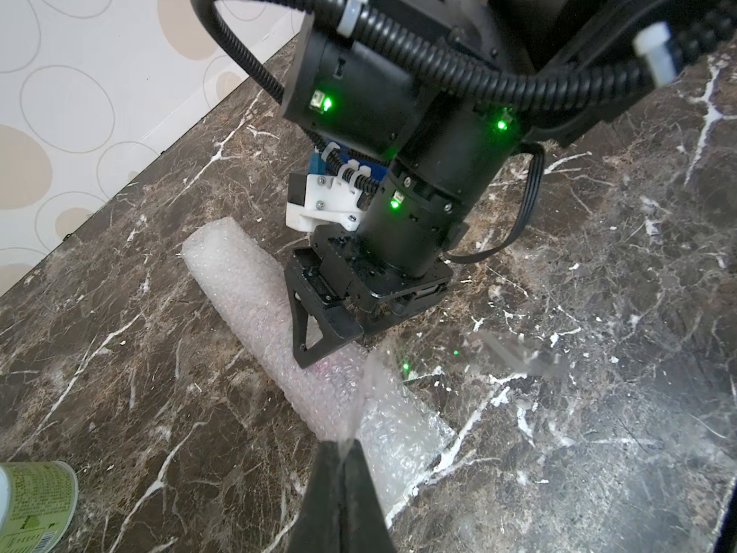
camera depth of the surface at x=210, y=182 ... 43.9 centimeters
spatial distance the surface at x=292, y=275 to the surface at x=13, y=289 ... 48.8 centimeters
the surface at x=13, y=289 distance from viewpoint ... 39.7 centimeters
